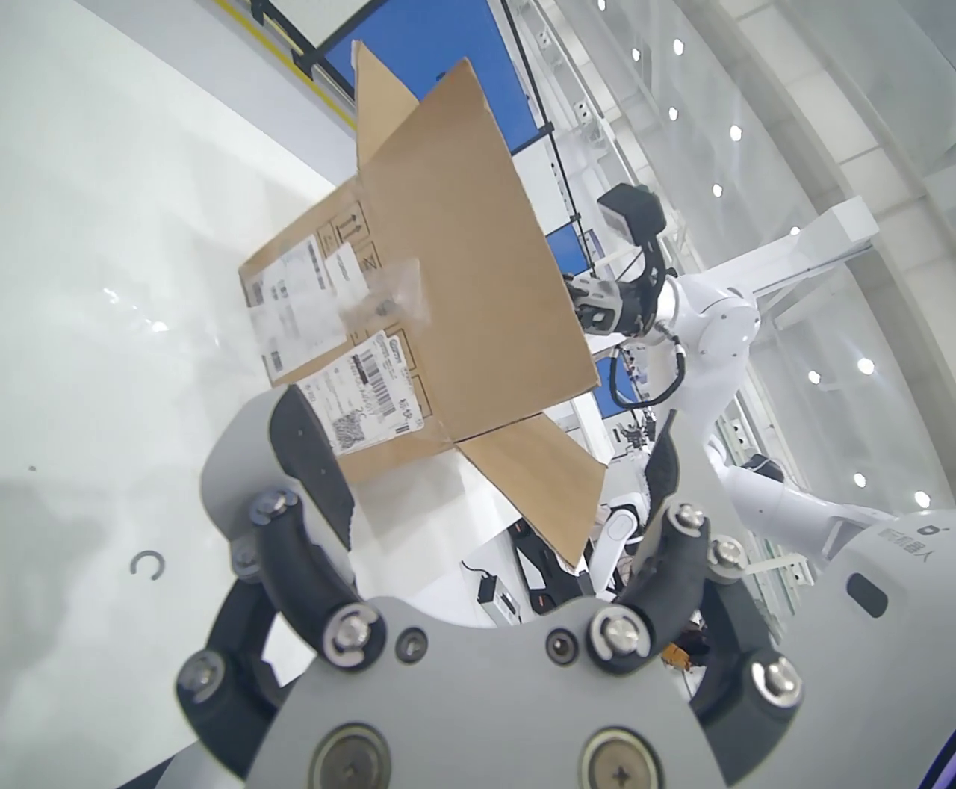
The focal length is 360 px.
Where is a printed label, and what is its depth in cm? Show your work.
Pixel: (363, 401)
Edges: (344, 354), (389, 439)
Span in the image = sqrt((389 - 344)**2 + (439 - 354)**2) = 96 px
True span ~ 8.0 cm
Distance = focal length * true span / span in the image = 360 * 8.0 / 96 = 30.0 cm
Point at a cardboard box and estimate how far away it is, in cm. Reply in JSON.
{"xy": [436, 206], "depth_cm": 25.5}
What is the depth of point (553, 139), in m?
2.90
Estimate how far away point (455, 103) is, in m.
0.24
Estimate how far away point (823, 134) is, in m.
3.73
